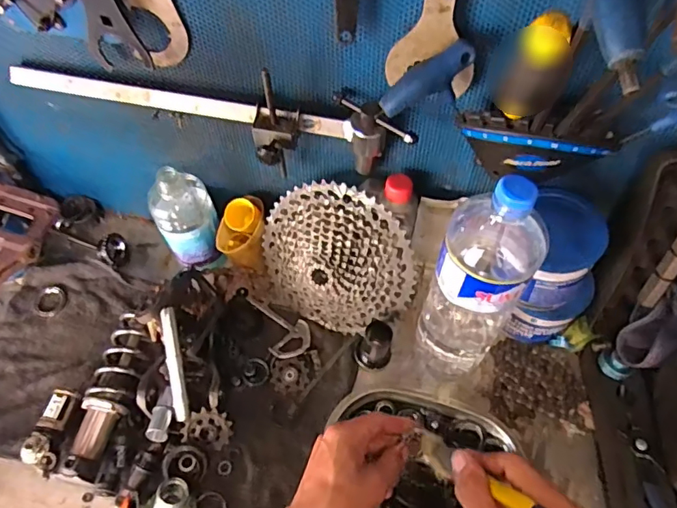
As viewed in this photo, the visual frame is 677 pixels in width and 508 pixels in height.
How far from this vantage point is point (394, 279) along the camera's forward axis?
59.1cm

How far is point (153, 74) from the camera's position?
532 millimetres

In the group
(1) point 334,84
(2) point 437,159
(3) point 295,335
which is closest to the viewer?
(1) point 334,84

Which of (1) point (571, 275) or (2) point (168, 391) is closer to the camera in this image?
(1) point (571, 275)

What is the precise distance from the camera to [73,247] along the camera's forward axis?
2.442 feet

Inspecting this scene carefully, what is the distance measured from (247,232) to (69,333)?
0.273 meters

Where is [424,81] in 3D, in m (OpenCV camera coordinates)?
(0.070, -0.142, 0.422)

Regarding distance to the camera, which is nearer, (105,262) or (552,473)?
(552,473)

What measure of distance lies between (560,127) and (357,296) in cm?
28.5

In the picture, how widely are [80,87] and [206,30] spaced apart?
0.162 meters

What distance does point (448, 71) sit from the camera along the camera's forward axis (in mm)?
421

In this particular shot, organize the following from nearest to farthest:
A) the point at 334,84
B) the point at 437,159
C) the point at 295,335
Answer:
the point at 334,84
the point at 437,159
the point at 295,335

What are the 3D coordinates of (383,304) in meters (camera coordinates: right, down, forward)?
(0.053, 0.060, 0.612)

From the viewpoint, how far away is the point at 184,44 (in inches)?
19.56

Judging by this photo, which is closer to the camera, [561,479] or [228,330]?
[561,479]

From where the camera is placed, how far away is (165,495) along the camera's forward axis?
1.718 feet

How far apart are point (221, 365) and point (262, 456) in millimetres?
116

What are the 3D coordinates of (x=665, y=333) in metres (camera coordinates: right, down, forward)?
(0.352, 0.086, 0.551)

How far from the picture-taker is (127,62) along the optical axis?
0.522 m

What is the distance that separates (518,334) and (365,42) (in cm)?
39.6

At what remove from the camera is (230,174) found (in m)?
0.638

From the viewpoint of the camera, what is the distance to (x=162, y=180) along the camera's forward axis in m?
0.604

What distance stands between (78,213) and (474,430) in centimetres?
61.6
